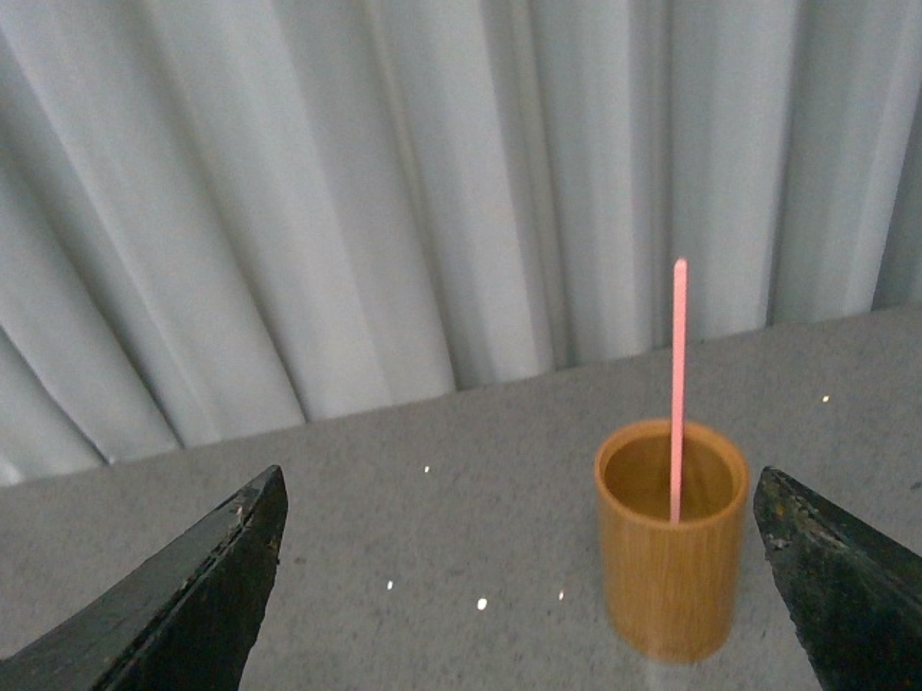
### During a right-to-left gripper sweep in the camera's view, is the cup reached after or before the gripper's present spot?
Before

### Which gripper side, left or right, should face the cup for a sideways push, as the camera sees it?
Right

